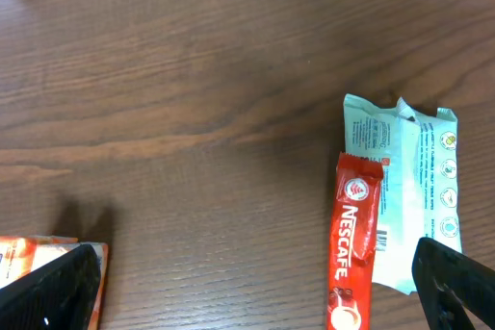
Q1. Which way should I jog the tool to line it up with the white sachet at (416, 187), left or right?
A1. Going by the photo, right.

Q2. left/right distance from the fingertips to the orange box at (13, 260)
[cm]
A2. Best guess: 15.1 cm left.

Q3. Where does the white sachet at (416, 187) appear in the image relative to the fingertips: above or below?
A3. In the image, the white sachet at (416, 187) is above the fingertips.

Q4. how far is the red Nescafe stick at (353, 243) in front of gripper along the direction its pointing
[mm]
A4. 86 mm along the approach axis.

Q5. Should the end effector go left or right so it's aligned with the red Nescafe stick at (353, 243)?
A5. Right, as far as I can tell.

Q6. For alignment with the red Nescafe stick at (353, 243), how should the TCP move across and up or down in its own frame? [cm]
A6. Go 6.6 cm right and 6.3 cm down.

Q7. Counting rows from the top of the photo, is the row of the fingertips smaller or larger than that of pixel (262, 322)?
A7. The row number is smaller for the fingertips.

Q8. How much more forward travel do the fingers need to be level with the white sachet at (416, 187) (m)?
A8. 0.107 m or so.

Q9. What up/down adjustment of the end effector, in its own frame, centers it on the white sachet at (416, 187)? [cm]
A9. It's 3.3 cm down in the gripper's frame.

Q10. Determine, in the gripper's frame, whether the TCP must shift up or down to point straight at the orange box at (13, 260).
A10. The gripper should go down.

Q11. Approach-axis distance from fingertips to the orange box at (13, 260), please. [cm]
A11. That'd be 7.9 cm.

